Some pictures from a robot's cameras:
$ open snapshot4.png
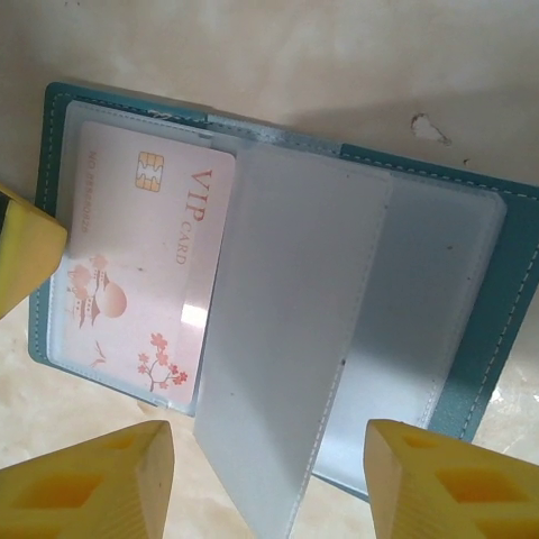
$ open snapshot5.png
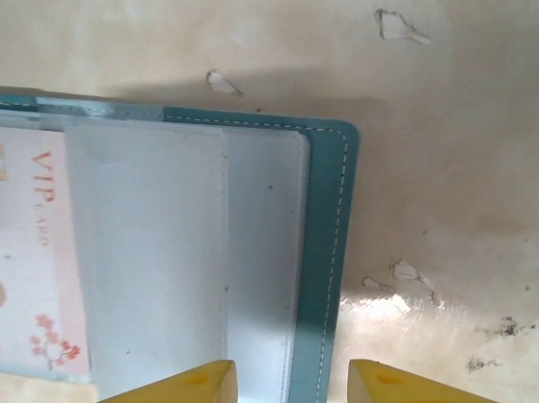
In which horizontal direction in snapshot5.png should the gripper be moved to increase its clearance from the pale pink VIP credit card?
right
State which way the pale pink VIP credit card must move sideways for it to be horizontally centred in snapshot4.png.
right
